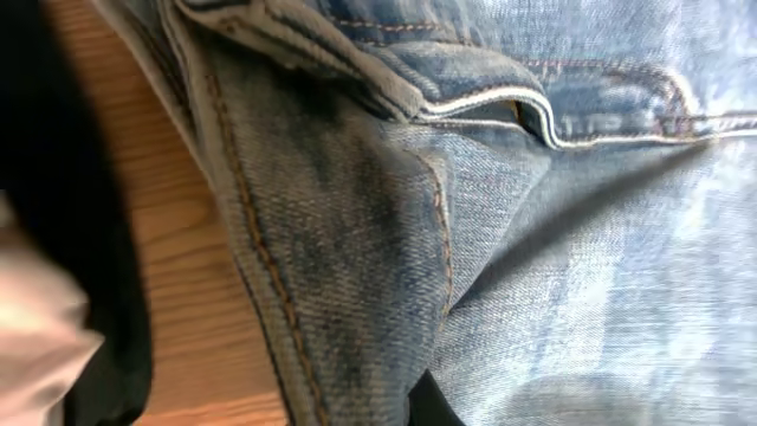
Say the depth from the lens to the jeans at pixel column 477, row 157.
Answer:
about 0.178 m
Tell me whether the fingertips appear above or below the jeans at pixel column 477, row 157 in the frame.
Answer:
below
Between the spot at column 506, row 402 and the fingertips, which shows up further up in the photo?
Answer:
the fingertips
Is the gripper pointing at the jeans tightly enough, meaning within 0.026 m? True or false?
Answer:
false
